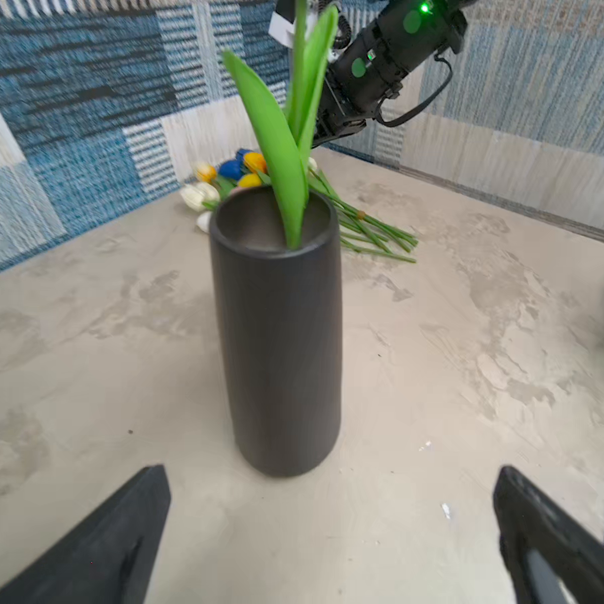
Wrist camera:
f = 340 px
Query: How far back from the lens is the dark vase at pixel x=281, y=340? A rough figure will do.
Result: 19 centimetres
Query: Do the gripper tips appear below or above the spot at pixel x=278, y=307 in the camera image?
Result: below
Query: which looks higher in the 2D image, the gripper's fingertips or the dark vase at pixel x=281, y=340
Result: the dark vase at pixel x=281, y=340
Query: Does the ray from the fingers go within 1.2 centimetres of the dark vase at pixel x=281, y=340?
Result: no
